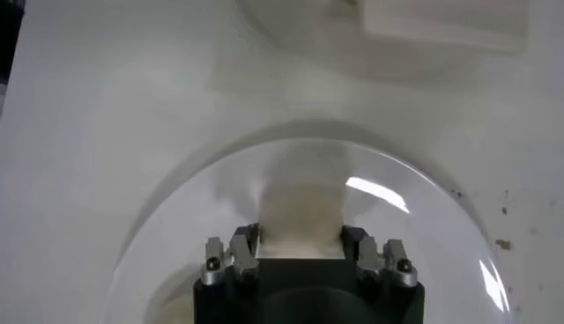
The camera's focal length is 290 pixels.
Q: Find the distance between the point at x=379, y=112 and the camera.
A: roughly 0.265 m
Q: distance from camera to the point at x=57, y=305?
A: roughly 0.229 m
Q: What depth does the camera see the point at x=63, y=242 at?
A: roughly 0.235 m
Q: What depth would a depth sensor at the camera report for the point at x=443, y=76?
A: roughly 0.272 m
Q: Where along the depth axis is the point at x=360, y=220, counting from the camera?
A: roughly 0.246 m
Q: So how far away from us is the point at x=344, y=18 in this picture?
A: roughly 0.274 m
